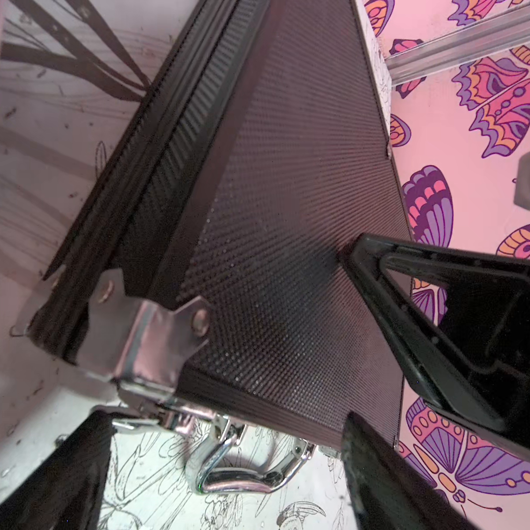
Question: how should the end effector move to reach the large dark-grey ribbed case at [249, 177], relative to itself
Report lengths in m. Number only. Positive means right and down and forward.
Answer: [+0.006, -0.068, +0.028]

